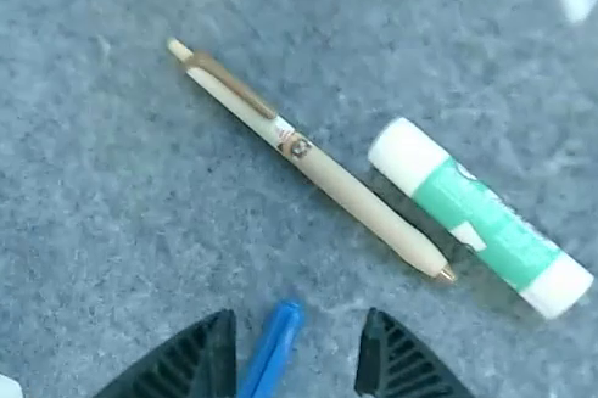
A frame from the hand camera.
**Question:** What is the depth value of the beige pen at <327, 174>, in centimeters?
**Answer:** I'd say 19.9 centimeters.

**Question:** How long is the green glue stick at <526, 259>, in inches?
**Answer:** Roughly 3.2 inches at its longest.

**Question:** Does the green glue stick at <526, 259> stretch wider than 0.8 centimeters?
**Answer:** yes

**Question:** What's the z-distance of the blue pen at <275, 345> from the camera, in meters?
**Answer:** About 0.191 meters.

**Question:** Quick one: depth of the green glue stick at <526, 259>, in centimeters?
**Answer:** Depth: 17.2 centimeters.

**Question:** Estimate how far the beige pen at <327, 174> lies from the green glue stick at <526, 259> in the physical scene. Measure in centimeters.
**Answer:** Estimated: 7.2 centimeters.

